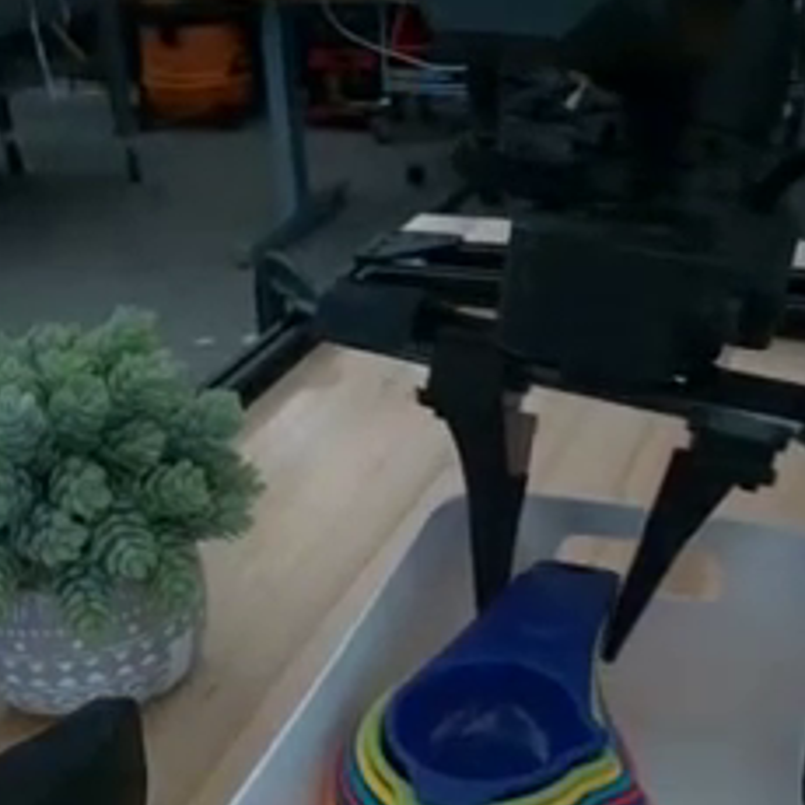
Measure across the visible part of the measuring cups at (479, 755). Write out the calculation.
True size ≈ 7.5 cm
Endpoints: (361, 722), (644, 802)
Apparent size = √((644 - 361)² + (802 - 722)²) = 294 px
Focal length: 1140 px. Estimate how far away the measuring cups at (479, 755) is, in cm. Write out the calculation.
Depth = focal length × true size / apparent size = 1140 × 7.5 / 294 = 29.1 cm
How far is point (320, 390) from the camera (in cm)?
64.4
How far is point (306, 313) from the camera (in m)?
0.698
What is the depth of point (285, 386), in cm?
65.1
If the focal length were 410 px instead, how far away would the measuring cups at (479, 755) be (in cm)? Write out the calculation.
Depth = focal length × true size / apparent size = 410 × 7.5 / 294 = 10.5 cm
